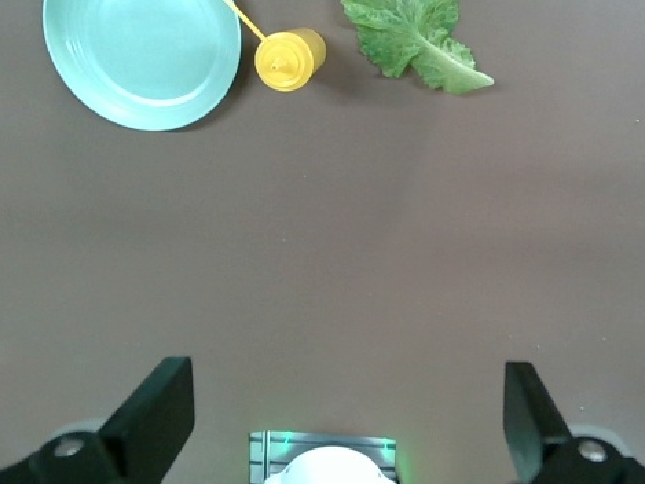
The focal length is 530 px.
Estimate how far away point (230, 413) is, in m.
0.70
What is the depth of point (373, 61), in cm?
57.0
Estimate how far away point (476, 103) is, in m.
0.59
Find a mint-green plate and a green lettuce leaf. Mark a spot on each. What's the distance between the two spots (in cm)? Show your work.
Mint-green plate: pixel (142, 43), depth: about 55.7 cm
Green lettuce leaf: pixel (402, 6), depth: about 53.8 cm
Offset across the image: about 27.5 cm
Depth offset = 55.7 - 53.8 = 1.9 cm
Straight-line distance = sqrt(offset across the image^2 + depth offset^2) = sqrt(27.5^2 + 1.9^2) = 27.6 cm
